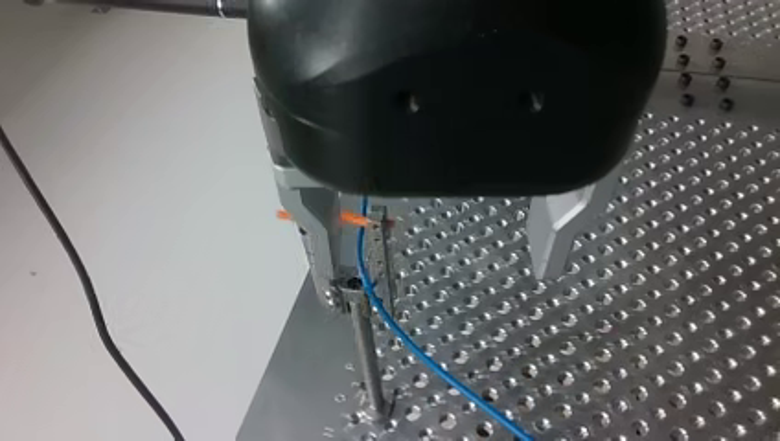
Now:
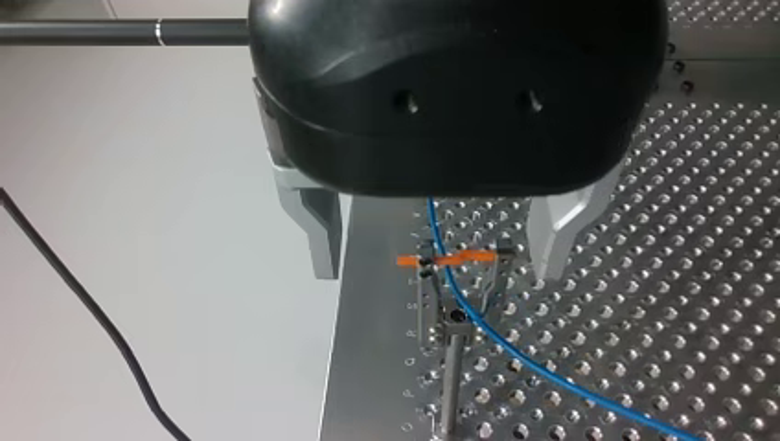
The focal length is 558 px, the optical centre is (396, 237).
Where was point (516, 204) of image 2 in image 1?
[508, 202]
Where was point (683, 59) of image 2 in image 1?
[731, 76]
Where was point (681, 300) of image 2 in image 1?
[657, 322]
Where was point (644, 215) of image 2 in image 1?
[641, 230]
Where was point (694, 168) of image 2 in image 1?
[710, 189]
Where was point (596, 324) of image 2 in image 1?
[558, 331]
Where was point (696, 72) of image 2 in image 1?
[741, 91]
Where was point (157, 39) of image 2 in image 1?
[218, 10]
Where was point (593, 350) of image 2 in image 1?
[546, 356]
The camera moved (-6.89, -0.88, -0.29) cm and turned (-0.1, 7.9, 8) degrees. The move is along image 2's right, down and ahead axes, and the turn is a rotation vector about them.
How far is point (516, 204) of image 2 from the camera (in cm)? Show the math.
Match in image 1: (508, 202)
Lens distortion: small
Corrected for the turn = (508, 202) rotated by (0.1, -7.9, -8) degrees = (424, 192)
Disparity in x = 424 - 516 = -92 px
Pixels from centre = 424 - 396 = 28 px
Depth = (focal length * move right - pixels from centre * move ahead) / disparity = (558 * (-6.89) - 28 * (-0.29)) / (-92) = (-3844.62 - (-8.12)) / (-92) = -3836.5 / (-92) = 41.7 cm
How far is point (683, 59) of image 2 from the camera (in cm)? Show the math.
Match in image 1: (731, 76)
Lens distortion: small
Corrected for the turn = (731, 76) rotated by (0.1, -7.9, -8) degrees = (611, 49)
Disparity in x = 611 - 683 = -72 px
Pixels from centre = 611 - 396 = 215 px
Depth = (focal length * move right - pixels from centre * move ahead) / disparity = (558 * (-6.89) - 215 * (-0.29)) / (-72) = (-3844.62 - (-62.35)) / (-72) = -3782.27 / (-72) = 52.5 cm
